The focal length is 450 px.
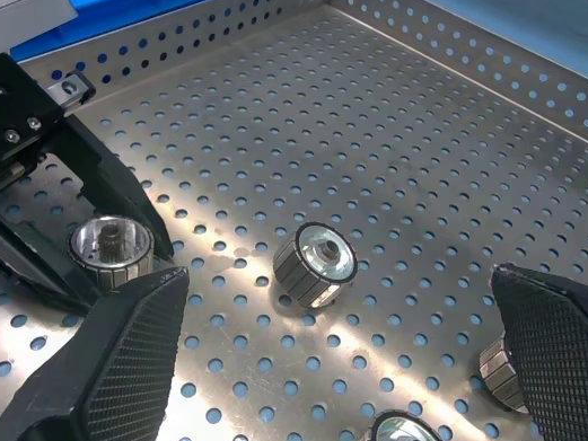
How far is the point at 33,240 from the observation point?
18.8 cm

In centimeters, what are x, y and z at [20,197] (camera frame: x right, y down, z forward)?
(-15.3, -1.3, 24.6)

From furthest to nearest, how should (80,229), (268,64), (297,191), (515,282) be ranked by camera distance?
(268,64)
(297,191)
(80,229)
(515,282)

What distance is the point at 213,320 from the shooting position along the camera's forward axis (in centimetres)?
22.6

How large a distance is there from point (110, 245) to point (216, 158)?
10.9 centimetres

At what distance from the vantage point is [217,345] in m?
0.217

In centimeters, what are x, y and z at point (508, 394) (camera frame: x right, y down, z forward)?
(10.5, 8.6, 21.8)

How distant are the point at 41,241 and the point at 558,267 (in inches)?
12.78

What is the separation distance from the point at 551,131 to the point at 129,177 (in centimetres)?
38.2

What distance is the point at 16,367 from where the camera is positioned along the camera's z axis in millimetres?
197

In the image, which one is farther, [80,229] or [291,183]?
[291,183]

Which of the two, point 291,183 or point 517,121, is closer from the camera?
point 291,183

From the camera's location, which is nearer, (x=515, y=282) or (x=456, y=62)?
(x=515, y=282)

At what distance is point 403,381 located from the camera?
226mm

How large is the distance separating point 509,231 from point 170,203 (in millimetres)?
236

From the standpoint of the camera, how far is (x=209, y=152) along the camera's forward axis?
305 mm

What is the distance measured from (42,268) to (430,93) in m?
0.353

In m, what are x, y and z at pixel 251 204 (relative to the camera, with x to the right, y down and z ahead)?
(-0.027, -0.010, 0.279)

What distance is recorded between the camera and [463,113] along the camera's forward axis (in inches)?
15.90

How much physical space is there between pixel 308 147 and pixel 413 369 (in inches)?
6.72

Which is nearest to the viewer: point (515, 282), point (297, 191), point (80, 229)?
point (515, 282)

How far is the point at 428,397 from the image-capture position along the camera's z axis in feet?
0.733

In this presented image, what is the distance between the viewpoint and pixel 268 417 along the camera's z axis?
0.658 ft
